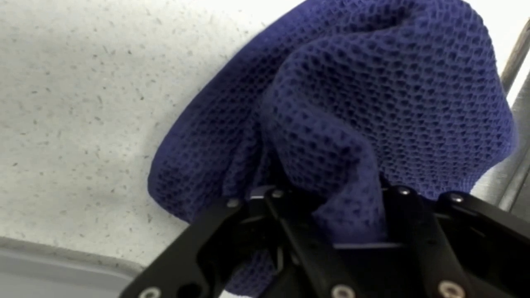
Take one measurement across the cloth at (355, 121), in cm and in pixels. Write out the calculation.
Physical span ≈ 16.7 cm
Edges: (176, 121), (512, 121)
Apparent span = 512 − 176 = 336 px
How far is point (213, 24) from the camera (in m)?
0.16
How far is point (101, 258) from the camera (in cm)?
20.0
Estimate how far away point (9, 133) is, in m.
0.17
